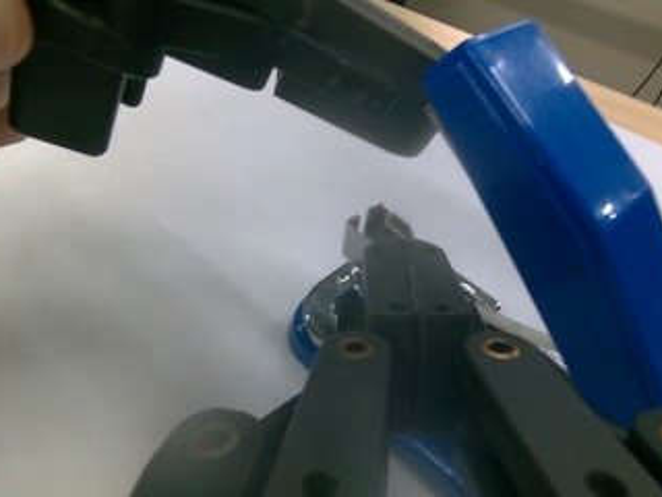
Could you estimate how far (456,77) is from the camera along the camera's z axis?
8.4 cm

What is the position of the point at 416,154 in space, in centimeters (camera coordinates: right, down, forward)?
(2.0, -2.2, 10.5)

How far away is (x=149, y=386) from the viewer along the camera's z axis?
139 millimetres

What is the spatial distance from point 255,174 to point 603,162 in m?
0.156

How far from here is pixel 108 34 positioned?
70mm

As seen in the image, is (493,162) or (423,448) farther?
(423,448)

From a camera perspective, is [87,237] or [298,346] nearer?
[298,346]

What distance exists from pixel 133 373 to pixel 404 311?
0.107 m

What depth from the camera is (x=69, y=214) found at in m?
0.190

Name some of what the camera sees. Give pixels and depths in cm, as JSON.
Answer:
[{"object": "stapler", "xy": [572, 218], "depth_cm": 8.0}]

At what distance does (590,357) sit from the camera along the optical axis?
0.085 m

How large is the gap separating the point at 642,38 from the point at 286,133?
48.12 inches

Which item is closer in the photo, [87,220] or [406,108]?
[406,108]

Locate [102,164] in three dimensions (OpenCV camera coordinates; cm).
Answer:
(-10.5, -3.9, 21.4)

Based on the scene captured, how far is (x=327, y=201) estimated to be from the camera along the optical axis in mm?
199

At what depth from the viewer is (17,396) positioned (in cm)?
13.6

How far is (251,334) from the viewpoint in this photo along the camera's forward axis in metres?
0.152

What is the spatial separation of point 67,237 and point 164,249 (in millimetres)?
39
